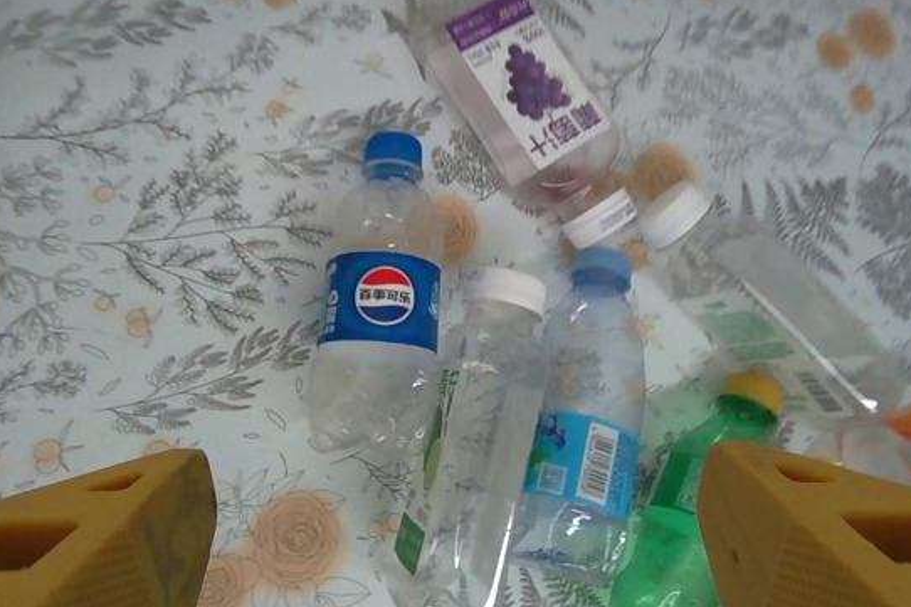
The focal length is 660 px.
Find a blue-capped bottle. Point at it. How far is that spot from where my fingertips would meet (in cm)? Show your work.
Where the fingertips would meet: pixel (456, 478), depth ≈ 9.3 cm
Blue-capped bottle: pixel (582, 463), depth ≈ 28.4 cm
Forward = object depth − fingertip depth = 28.4 − 9.3 = 19.1 cm
Right of the fingertips ≈ 5.8 cm
Down from the fingertips ≈ 6.4 cm
Distance = √(forward² + right² + down²) = √(19.1² + 5.8² + 6.4²) = 21.0 cm
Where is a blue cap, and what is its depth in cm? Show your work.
Location: (605, 261)
Edge pixels: (576, 261), (631, 269)
Span in the image = √((631 − 576)² + (269 − 261)²) = 56 px
Real span ≈ 2.9 cm
Depth = focal length × real span ÷ span in the image = 660 × 2.9 ÷ 56 = 34.2 cm
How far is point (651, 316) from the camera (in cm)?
38.8
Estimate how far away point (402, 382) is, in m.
0.286
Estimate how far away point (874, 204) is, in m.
0.444
